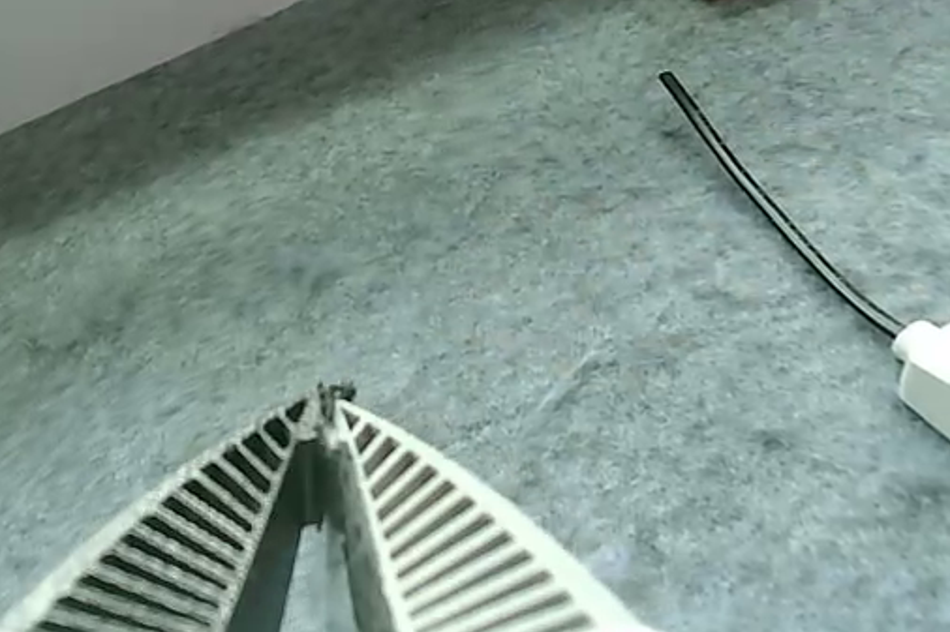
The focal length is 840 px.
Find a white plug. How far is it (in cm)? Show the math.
Pixel: (922, 346)
Edges: (922, 321), (922, 417)
Size in pixels = 417 - 321 = 96 px
Actual size ≈ 2.4 cm
Distance from the camera = focal length · actual size / size in pixels = 840 · 2.4 / 96 = 21.0 cm
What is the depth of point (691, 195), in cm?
27.8
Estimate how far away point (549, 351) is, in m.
0.25
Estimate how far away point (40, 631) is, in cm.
8.3
